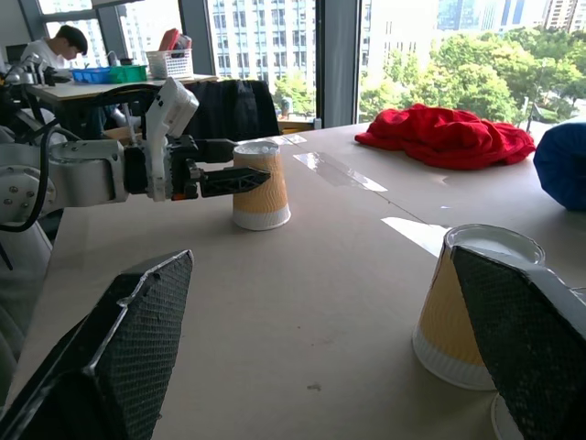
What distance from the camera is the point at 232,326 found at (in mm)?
275

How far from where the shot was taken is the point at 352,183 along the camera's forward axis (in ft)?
1.699

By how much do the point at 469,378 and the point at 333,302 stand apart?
0.109 metres

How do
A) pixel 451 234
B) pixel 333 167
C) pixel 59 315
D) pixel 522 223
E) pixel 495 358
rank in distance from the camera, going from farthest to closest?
1. pixel 333 167
2. pixel 522 223
3. pixel 59 315
4. pixel 451 234
5. pixel 495 358

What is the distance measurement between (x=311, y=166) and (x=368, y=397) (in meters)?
0.429

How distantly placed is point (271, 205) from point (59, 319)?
21.9 centimetres

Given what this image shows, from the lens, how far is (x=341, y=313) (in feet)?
0.921

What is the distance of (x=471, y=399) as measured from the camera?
20.7cm

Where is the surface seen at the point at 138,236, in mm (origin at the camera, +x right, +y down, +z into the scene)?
(-166, 18, 405)

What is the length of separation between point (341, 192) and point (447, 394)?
0.310m

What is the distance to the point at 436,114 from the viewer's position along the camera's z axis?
0.581 m

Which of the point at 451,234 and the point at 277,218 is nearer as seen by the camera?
the point at 451,234

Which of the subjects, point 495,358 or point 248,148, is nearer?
point 495,358

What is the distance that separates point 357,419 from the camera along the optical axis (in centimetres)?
20.2

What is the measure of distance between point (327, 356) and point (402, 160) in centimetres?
42.8

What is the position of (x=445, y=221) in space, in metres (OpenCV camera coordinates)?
(0.175, 0.002, 0.399)

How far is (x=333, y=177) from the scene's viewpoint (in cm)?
54.6

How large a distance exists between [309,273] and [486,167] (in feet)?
1.268

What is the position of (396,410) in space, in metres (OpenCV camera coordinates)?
(0.063, 0.109, 0.205)

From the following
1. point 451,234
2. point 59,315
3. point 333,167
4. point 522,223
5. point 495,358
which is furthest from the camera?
point 333,167

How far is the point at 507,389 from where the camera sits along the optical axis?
0.249 ft

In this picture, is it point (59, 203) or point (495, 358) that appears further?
point (59, 203)

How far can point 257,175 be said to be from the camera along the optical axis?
37.2 cm
